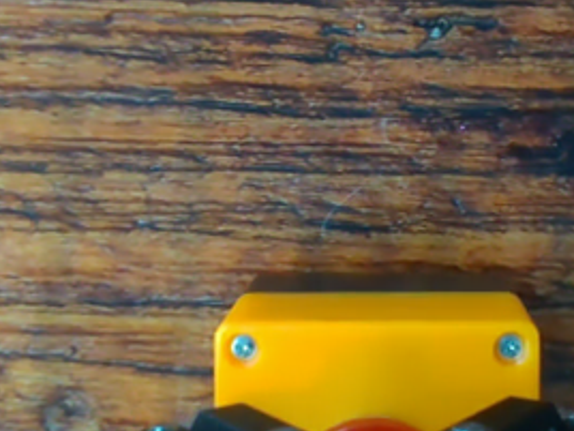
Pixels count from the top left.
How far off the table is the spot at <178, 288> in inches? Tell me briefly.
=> It's 0.0 inches up.
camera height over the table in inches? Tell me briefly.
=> The camera is at 12.0 inches.
